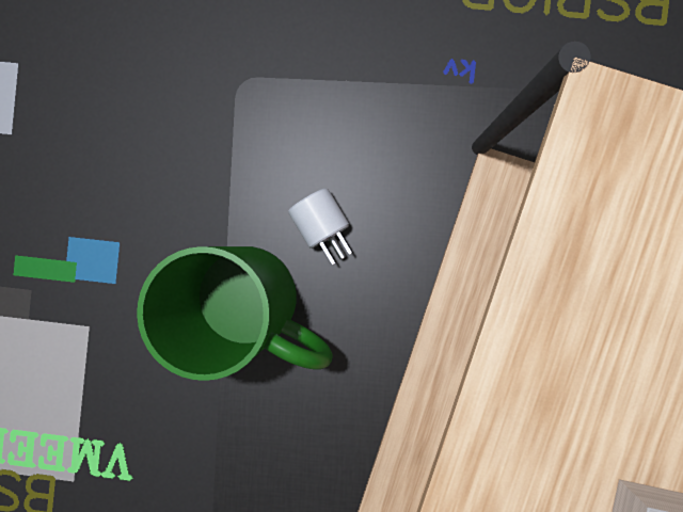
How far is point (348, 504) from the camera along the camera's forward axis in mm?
446

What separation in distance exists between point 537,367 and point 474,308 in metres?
0.20

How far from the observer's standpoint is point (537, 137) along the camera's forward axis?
43.4cm

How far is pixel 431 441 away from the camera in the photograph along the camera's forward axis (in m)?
0.43

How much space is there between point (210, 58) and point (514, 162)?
0.22m

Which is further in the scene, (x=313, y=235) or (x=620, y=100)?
(x=313, y=235)

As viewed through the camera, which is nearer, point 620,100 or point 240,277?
point 620,100

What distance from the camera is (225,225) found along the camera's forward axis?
17.63 inches

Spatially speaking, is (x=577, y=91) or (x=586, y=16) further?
(x=586, y=16)

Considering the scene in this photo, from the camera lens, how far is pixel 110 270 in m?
0.45

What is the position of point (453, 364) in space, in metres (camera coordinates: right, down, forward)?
(0.074, 0.072, 0.433)

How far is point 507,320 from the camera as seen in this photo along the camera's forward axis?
0.23 metres

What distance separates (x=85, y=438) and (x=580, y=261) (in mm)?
371

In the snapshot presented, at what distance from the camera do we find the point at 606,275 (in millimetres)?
227

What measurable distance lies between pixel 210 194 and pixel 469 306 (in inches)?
7.54

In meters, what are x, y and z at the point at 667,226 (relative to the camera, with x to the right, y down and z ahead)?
(0.113, -0.010, 0.225)

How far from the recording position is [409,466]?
0.44 meters
